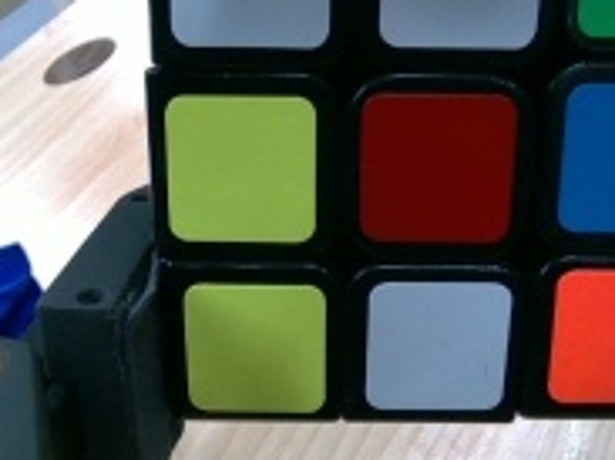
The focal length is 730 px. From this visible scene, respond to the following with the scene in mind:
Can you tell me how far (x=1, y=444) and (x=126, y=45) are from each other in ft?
1.351

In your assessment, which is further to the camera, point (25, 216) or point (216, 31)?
point (25, 216)

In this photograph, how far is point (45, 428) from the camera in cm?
6.4

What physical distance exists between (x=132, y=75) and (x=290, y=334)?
355mm

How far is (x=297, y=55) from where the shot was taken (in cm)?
7.5

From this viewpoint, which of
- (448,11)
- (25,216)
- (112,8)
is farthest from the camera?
(112,8)

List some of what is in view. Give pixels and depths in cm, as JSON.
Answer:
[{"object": "cube", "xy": [441, 132], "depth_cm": 7.6}]

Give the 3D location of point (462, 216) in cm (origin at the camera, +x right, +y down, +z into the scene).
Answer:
(1.7, -0.1, 7.9)

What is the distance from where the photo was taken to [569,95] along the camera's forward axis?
7.4 centimetres

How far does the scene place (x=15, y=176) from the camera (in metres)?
0.373

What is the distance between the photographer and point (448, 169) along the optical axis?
0.253ft

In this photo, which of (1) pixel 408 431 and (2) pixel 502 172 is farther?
(1) pixel 408 431

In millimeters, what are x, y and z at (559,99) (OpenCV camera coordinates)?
(26, -13, 74)

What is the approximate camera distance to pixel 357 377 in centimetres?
8.4

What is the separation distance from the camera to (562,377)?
8.2 centimetres

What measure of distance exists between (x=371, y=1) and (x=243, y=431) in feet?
0.542

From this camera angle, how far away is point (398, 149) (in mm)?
77
